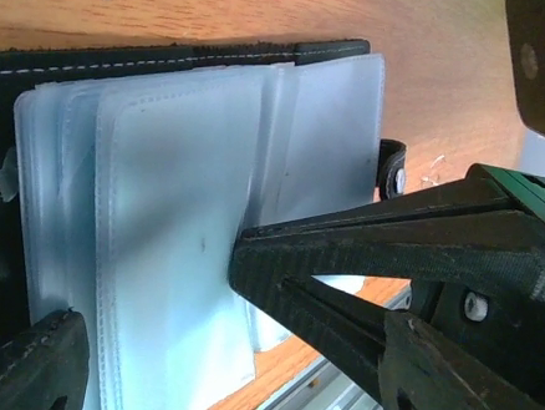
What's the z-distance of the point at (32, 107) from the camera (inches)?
3 in, roughly.
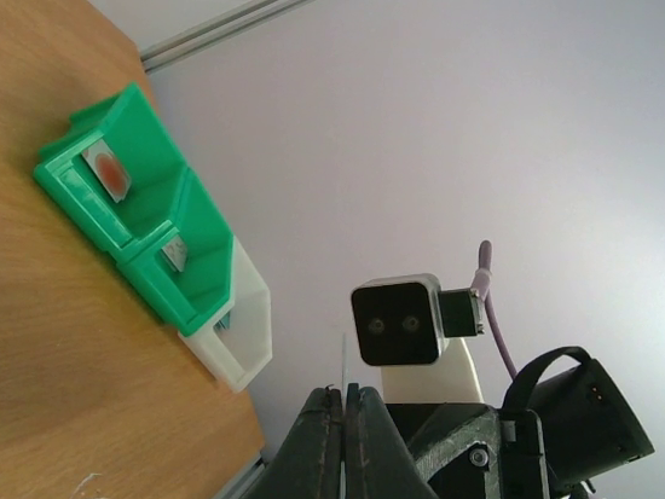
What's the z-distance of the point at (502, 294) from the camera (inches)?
28 in, roughly.
